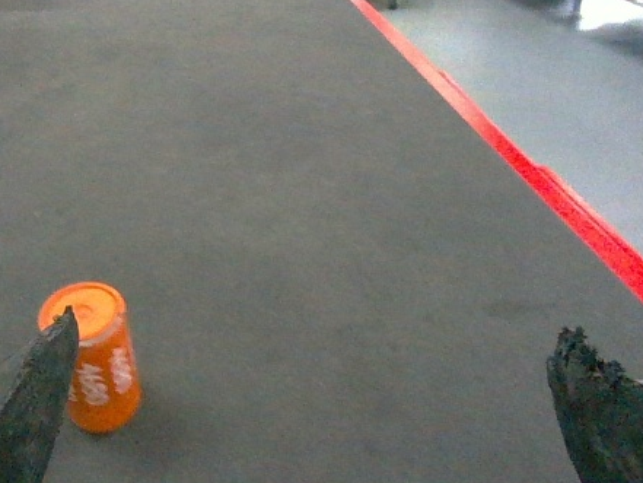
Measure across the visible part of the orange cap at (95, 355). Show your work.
Real span ≈ 9.0 cm
Endpoints: (72, 285), (119, 426)
Apparent span = √((119 − 72)² + (426 − 285)²) = 149 px
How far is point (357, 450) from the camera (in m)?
0.340
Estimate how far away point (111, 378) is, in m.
0.324
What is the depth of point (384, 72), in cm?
83.4
